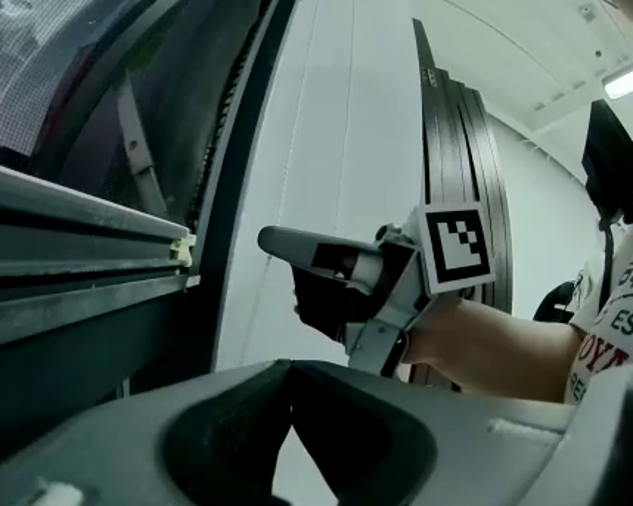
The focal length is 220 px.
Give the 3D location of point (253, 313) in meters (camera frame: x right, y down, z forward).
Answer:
(-0.081, 0.079, 0.273)

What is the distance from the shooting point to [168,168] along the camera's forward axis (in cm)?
15.7

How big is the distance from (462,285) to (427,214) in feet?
0.183

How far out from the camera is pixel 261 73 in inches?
9.90

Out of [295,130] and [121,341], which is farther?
[295,130]

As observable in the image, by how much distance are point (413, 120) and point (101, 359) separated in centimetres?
47.2

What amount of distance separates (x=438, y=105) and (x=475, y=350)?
0.671 m

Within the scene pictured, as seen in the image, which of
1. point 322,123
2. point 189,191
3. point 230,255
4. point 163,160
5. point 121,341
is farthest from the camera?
point 322,123

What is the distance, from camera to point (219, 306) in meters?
0.237

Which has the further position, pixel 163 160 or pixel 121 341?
pixel 163 160

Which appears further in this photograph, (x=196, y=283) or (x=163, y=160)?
(x=196, y=283)

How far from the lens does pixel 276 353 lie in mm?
277

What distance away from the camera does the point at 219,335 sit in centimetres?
25.1

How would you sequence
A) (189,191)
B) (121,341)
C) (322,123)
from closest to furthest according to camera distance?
(121,341) < (189,191) < (322,123)

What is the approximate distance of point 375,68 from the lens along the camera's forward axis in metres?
0.320

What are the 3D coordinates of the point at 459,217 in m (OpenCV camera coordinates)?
(0.107, -0.026, 0.155)

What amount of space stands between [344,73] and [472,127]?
0.502 metres

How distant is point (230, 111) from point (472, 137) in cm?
68.0

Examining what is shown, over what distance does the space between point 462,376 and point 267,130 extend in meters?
0.354

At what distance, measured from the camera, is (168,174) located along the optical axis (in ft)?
0.521

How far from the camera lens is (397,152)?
0.317 metres

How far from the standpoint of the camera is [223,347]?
264mm

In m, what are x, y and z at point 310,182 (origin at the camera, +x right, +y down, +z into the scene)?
(-0.007, -0.095, 0.292)
